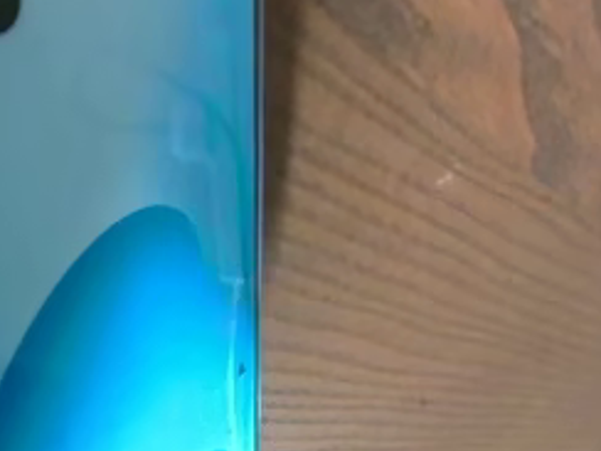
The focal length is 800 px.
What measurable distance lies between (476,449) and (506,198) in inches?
4.73

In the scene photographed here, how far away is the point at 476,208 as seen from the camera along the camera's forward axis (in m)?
0.156

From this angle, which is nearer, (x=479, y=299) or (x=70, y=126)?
(x=70, y=126)

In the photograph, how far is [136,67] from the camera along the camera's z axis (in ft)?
0.232

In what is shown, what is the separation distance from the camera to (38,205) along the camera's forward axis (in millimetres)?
65

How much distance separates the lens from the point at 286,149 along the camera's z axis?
103mm

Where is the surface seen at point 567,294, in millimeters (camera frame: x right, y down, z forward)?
(68, 19, 229)

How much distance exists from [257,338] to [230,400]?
0.48 inches

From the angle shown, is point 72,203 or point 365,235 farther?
point 365,235

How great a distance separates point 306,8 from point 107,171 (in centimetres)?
3.3

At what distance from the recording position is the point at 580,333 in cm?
26.4

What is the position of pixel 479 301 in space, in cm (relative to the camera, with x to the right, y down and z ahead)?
(3.7, 1.7, 18.5)

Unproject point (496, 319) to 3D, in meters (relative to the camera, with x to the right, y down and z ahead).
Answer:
(0.044, 0.022, 0.199)

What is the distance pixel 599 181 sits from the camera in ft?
0.645

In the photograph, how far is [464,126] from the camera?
0.135m

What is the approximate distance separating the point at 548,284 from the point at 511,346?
0.77 inches

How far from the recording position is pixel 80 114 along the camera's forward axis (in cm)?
6.7

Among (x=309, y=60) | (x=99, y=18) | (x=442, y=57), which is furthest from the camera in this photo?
(x=442, y=57)

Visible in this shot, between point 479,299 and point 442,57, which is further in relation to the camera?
point 479,299

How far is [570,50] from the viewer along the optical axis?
14.7 cm

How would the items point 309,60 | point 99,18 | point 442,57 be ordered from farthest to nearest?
1. point 442,57
2. point 309,60
3. point 99,18

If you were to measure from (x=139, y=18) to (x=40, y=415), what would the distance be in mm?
38
